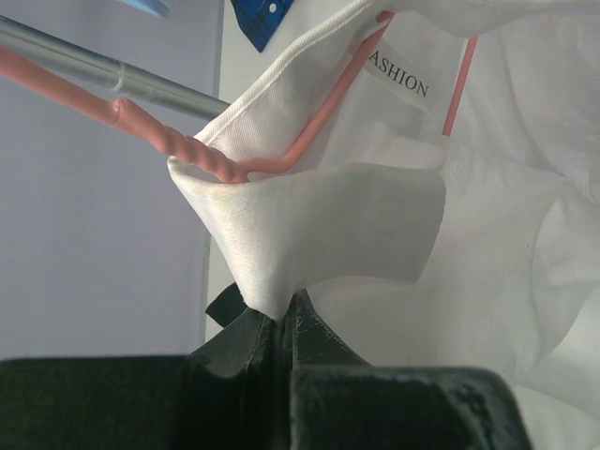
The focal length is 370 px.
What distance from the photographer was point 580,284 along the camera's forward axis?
0.943ft

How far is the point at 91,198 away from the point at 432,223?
500 millimetres

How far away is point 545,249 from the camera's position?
0.290 metres

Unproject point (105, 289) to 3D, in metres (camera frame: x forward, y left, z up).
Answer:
(0.537, 0.296, -0.091)

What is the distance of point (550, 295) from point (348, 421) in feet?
1.076

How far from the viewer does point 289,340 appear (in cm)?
8.6

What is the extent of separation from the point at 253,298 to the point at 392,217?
2.67 inches

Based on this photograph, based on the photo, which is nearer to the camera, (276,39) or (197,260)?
(276,39)

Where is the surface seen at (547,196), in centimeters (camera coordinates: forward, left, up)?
(28.9, -19.4, 2.5)

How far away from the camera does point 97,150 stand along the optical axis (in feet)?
1.669

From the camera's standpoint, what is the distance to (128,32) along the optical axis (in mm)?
519

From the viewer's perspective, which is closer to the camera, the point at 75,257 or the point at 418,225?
the point at 418,225

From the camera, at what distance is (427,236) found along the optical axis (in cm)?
16.4

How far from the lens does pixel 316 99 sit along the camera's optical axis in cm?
11.8

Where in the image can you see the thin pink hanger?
(192, 151)

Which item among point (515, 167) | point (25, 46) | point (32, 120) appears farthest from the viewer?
point (32, 120)

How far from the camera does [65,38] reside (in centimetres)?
46.2

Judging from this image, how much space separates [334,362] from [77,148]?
22.25 inches
